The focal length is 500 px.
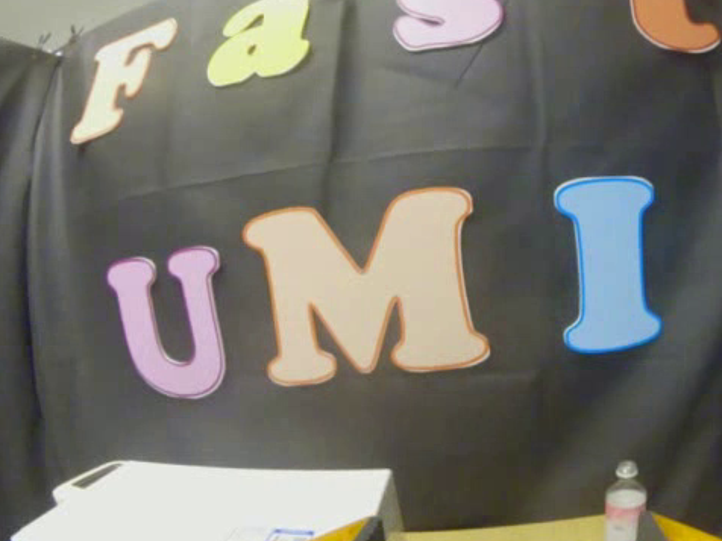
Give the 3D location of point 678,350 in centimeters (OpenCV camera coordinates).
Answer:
(48.7, 13.7, 62.4)

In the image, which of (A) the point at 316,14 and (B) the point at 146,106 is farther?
(B) the point at 146,106

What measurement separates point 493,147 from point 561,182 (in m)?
0.122

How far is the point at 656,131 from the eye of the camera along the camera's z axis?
2.108ft

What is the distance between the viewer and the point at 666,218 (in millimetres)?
637

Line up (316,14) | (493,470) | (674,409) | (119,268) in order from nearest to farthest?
(674,409) → (493,470) → (316,14) → (119,268)

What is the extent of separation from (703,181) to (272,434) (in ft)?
2.899

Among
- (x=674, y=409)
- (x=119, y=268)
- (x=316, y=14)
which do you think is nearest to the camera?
(x=674, y=409)

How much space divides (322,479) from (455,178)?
522mm

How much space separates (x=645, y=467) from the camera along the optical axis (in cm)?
63.3

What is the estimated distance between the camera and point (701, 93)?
0.624m

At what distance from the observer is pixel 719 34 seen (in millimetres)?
615

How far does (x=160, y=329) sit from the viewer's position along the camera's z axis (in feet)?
2.865

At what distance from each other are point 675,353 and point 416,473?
486mm

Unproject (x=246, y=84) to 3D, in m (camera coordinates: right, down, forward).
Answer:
(-0.238, -0.392, 0.835)

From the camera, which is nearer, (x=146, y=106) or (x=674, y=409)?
(x=674, y=409)

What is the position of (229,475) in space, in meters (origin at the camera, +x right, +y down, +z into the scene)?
(-0.200, 0.303, 0.599)

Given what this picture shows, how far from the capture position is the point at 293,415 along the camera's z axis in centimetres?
80.0

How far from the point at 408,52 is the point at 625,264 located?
21.23 inches

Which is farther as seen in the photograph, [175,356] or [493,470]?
[175,356]

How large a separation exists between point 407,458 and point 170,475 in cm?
39.1

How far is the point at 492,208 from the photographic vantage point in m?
0.708

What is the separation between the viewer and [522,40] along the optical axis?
0.700 m
